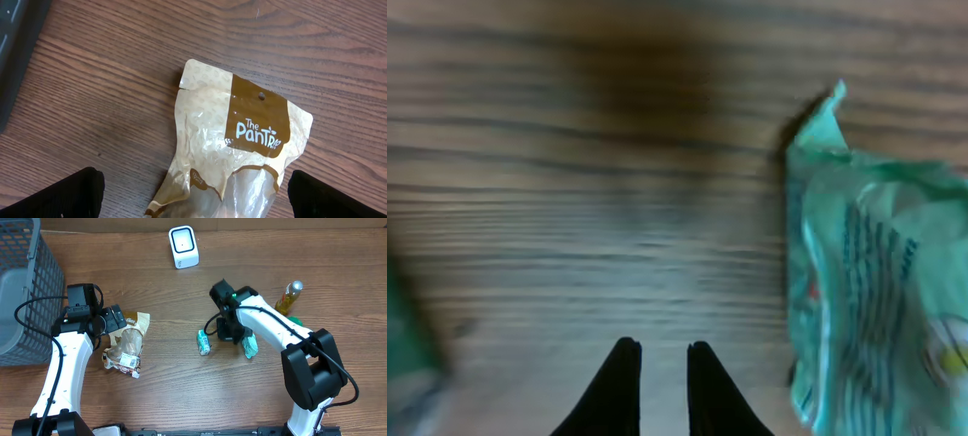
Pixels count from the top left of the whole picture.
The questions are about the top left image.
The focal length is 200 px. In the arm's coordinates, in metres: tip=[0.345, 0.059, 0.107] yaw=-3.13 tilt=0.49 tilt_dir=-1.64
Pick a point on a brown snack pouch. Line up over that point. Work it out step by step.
Brown snack pouch: at (235, 145)
Going straight down, the gripper lands at: (189, 153)
Offset right in the picture: about 0.035 m
Offset up in the picture: about 0.008 m
Picture right, in the arm's axes = (cos(yaw), sin(yaw)) = (cos(-3.13), sin(-3.13)) = (-1.000, -0.012)
Picture up, in the arm's axes = (-sin(yaw), cos(yaw)) = (0.012, -1.000)
Move = offset right * picture right + offset up * picture up = 0.035 * (-1.000, -0.012) + 0.008 * (0.012, -1.000) = (-0.035, -0.008) m
Goal = tip + move = (0.345, 0.059) + (-0.035, -0.008) = (0.310, 0.051) m
Distance to move = sqrt((-0.035)^2 + (-0.008)^2) = 0.036 m
Already lined up (within 0.02 m)? 0.036 >= 0.02, so no
